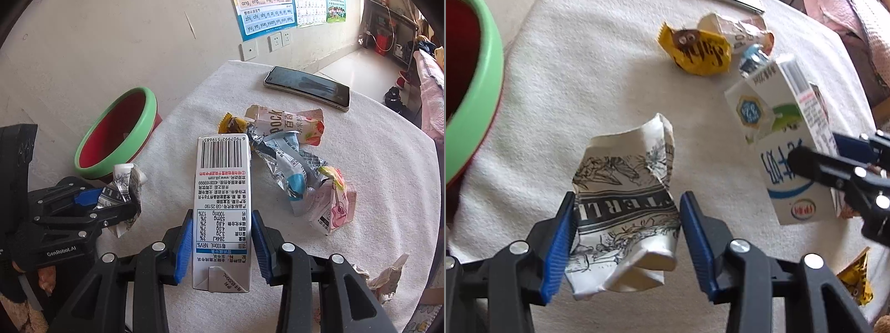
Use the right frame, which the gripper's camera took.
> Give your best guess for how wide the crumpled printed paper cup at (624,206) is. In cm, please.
Approximately 5cm
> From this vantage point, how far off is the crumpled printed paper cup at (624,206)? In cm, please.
Approximately 11cm
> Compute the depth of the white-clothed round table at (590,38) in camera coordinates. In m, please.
Approximately 0.23m
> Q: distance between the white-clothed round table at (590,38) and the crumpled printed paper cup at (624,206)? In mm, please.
Approximately 178mm
